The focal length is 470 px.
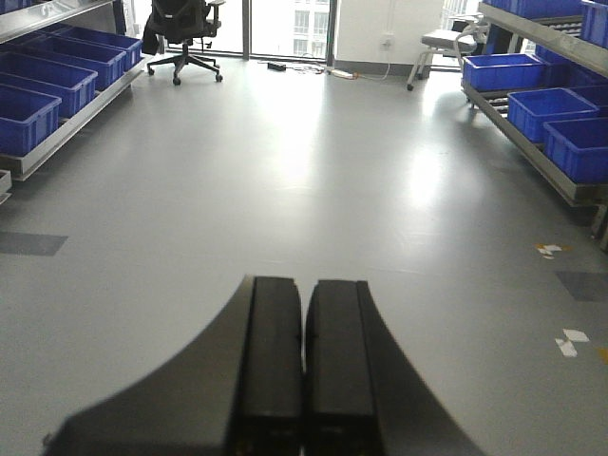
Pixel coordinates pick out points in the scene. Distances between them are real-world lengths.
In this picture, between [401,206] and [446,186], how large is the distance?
0.360 m

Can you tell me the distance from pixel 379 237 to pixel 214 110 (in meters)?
1.725

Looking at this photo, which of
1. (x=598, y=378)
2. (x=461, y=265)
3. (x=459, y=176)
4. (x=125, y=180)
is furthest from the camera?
(x=459, y=176)

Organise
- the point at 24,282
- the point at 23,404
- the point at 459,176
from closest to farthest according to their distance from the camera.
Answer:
the point at 23,404 < the point at 24,282 < the point at 459,176

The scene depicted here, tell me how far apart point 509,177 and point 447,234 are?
77.8 centimetres

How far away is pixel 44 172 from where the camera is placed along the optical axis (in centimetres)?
227.5

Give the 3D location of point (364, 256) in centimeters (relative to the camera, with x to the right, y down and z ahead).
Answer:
(27.7, 19.1, 182.4)

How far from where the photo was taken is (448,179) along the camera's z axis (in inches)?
97.25

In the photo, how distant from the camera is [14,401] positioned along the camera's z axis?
3.962 feet

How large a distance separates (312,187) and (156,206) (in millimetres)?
739

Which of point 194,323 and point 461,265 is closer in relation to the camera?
point 194,323

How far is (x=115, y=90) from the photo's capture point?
2.931 m

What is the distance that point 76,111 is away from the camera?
241.2 centimetres

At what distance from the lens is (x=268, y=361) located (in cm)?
8.8

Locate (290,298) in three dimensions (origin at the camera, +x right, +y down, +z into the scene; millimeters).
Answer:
(-1, 21, 105)

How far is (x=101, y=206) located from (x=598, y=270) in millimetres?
2040

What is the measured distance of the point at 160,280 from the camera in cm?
164.0

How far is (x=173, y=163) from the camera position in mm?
2441

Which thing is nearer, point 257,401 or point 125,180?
point 257,401

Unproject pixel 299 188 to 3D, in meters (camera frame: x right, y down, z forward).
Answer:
(0.032, -0.090, 2.282)

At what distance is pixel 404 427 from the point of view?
0.231 feet

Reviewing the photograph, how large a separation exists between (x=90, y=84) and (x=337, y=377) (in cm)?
277.0

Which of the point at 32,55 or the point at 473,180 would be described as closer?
the point at 473,180
